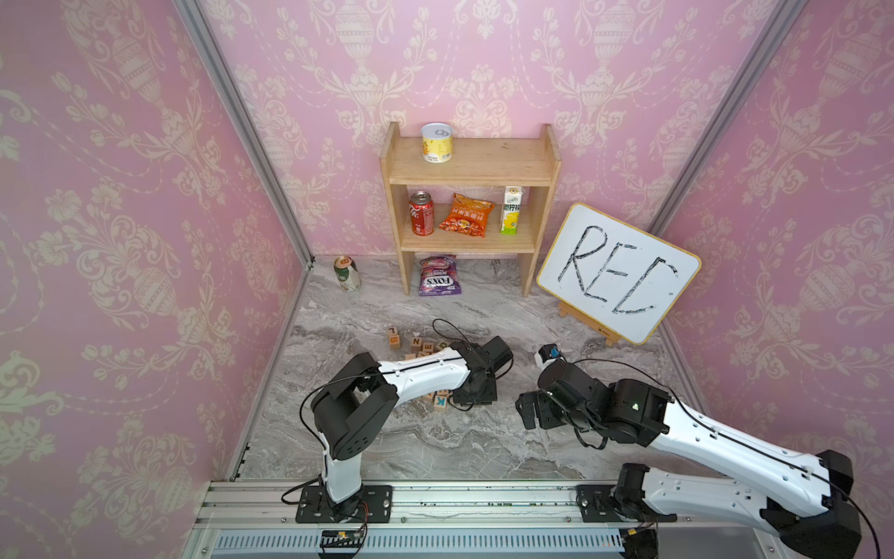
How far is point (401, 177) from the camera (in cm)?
80.2
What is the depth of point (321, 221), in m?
1.150
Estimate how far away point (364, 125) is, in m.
0.902
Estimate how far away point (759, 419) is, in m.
0.787
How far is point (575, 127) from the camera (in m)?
0.902
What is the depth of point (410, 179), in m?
0.795
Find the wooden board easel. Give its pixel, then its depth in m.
(610, 337), 0.972 m
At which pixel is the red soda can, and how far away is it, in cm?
(422, 206), 90.8 cm
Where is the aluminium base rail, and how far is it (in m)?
(591, 514), 0.739 m
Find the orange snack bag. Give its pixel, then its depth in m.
(468, 215), 0.986 m
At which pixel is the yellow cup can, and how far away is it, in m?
(436, 137), 0.800 m
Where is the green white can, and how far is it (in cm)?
(347, 272), 106.0 cm
